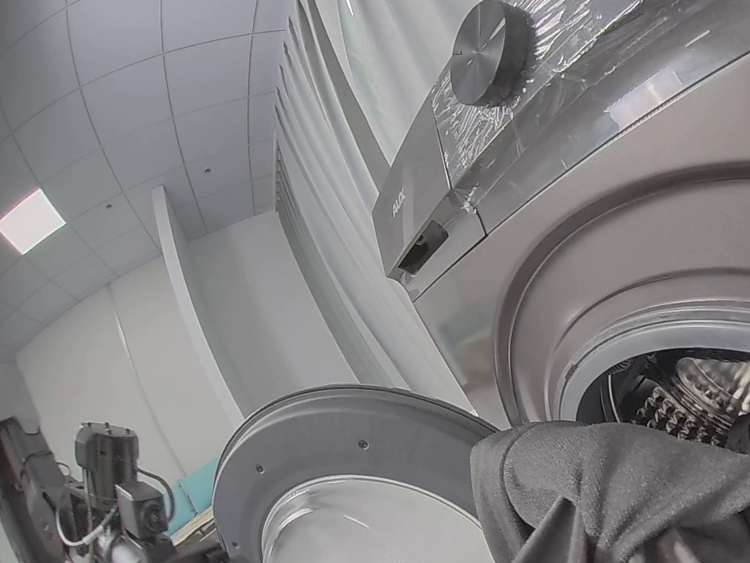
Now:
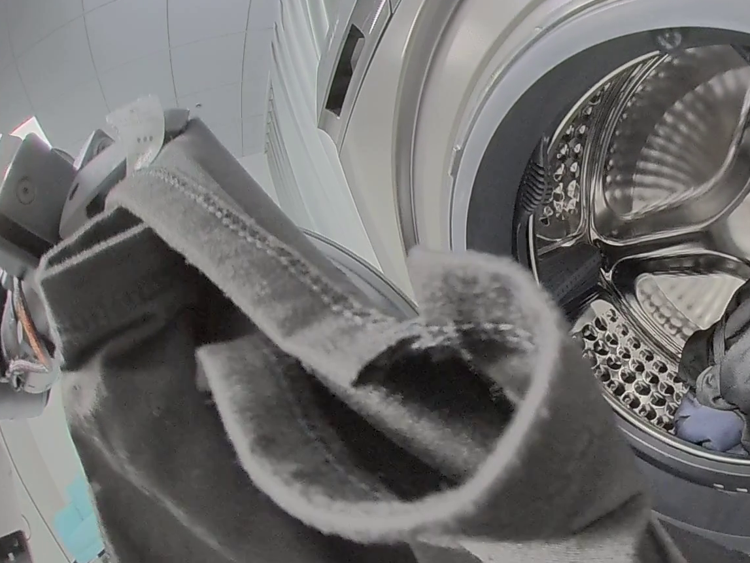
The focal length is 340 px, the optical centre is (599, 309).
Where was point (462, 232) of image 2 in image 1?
[572, 412]
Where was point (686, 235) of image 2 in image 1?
hidden
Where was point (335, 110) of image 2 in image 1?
[409, 270]
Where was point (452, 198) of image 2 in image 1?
[563, 390]
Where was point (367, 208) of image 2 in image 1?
[454, 357]
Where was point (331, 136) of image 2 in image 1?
[403, 286]
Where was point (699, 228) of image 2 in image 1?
hidden
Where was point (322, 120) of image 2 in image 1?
[393, 275]
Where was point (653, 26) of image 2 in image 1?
out of view
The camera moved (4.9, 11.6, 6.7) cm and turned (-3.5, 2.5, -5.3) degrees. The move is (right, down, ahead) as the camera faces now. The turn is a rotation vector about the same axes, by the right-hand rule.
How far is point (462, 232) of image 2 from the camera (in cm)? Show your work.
Match in image 1: (572, 412)
Lens distortion: too large to triangulate
Depth: about 21.2 cm
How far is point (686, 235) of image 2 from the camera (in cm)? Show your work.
Match in image 1: hidden, so can't triangulate
Depth: about 43.3 cm
